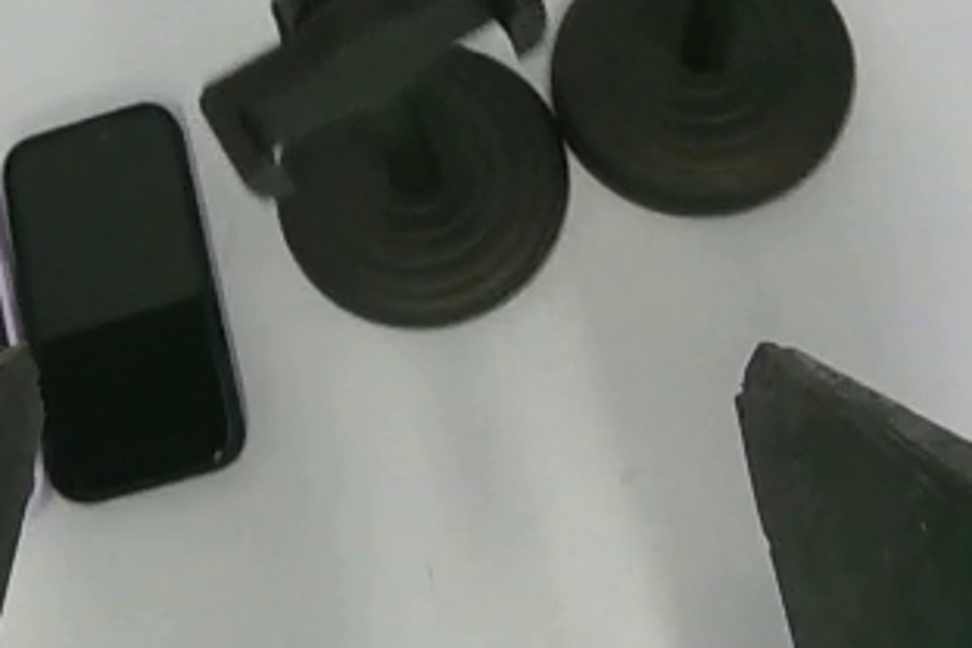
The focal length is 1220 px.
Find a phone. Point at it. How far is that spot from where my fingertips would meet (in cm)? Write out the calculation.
Where the fingertips would meet: pixel (387, 374), depth ≈ 14.9 cm
Phone: pixel (116, 281), depth ≈ 47.2 cm
Forward = object depth - fingertip depth = 47.2 - 14.9 = 32.3 cm
Right of the fingertips ≈ -10.7 cm
Down from the fingertips ≈ 0.1 cm
Straight-line distance = √(forward² + right² + down²) = √(32.3² + (-10.7)² + 0.1²) = 34.0 cm
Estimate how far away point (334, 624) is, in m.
0.43
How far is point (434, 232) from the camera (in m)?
0.45
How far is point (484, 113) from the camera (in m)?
0.46
